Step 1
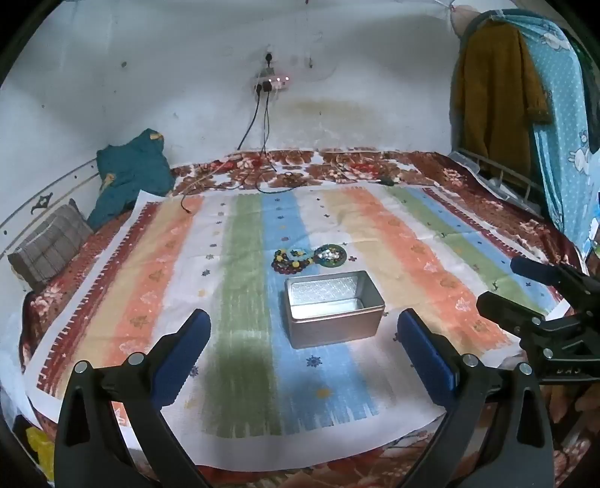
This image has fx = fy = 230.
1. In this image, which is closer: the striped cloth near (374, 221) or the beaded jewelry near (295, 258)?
The beaded jewelry
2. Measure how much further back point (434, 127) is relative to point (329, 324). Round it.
81 cm
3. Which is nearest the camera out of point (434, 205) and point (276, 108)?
Point (434, 205)
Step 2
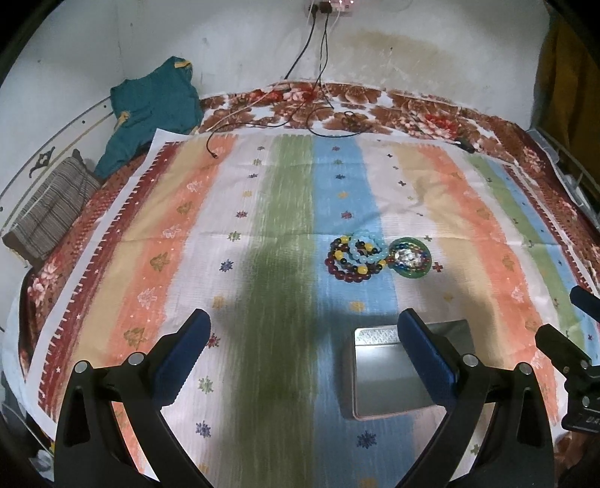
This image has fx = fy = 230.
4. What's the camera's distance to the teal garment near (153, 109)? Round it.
57 cm
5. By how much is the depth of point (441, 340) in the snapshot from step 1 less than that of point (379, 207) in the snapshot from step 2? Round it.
33 cm
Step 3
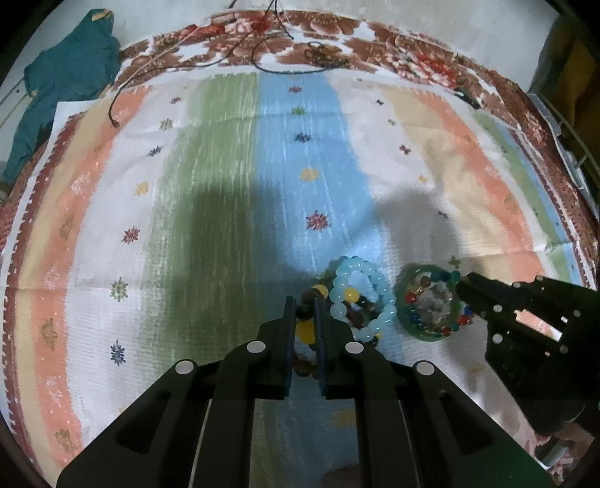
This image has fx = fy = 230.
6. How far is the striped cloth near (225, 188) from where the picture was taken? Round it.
21 cm
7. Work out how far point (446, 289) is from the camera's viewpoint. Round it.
19 cm
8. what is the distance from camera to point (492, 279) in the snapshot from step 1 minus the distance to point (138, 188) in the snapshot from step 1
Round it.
-31 cm
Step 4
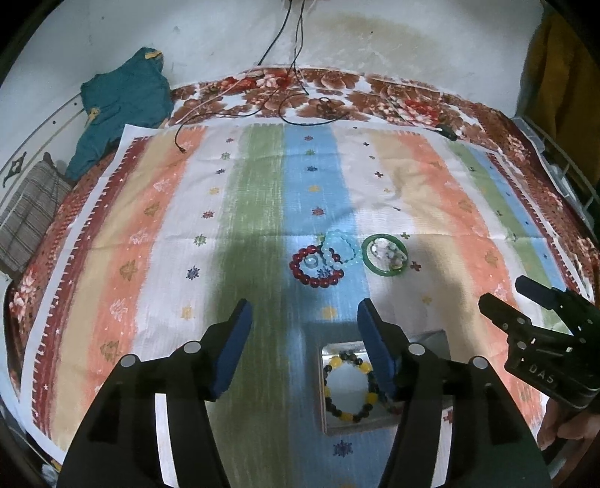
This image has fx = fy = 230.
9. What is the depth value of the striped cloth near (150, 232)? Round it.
34 cm
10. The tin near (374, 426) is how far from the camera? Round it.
16 cm
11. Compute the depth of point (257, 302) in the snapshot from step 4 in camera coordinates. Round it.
28 cm
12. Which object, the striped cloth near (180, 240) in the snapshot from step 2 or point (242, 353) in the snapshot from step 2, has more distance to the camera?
The striped cloth near (180, 240) in the snapshot from step 2
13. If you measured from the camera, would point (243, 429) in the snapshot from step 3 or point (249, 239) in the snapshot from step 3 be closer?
Point (243, 429) in the snapshot from step 3
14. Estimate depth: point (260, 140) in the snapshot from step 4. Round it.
50 cm
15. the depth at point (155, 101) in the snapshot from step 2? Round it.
60 cm
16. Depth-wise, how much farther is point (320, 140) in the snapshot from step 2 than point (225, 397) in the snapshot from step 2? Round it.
37 cm
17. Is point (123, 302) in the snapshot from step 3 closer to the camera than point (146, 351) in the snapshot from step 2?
Yes
